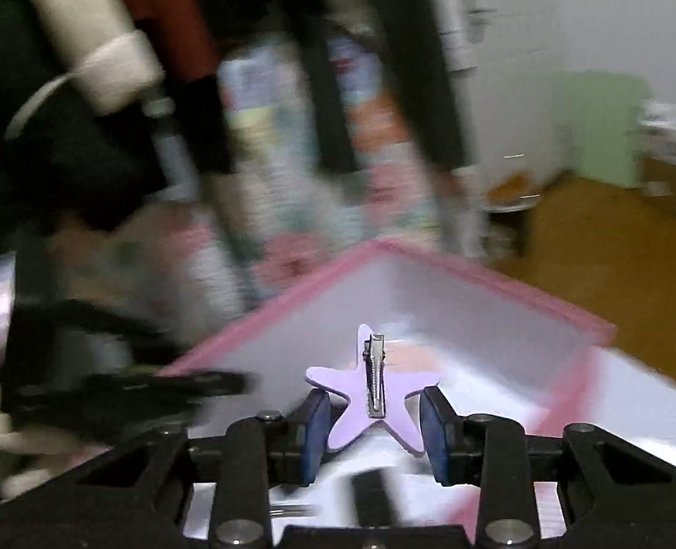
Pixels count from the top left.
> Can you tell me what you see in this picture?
A black gripper with blue fingertips holds a light purple hair clip above an open white box with pink edges, with clothes hanging in the blurry background.
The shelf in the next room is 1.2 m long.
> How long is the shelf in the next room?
The shelf in the next room is 1.2 m long.
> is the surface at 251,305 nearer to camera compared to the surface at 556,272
yes
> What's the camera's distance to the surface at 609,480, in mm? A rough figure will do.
61 mm
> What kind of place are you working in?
An indoor room with hanging clothes
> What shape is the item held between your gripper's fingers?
A five-armed star
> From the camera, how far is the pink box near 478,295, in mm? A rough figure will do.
311 mm
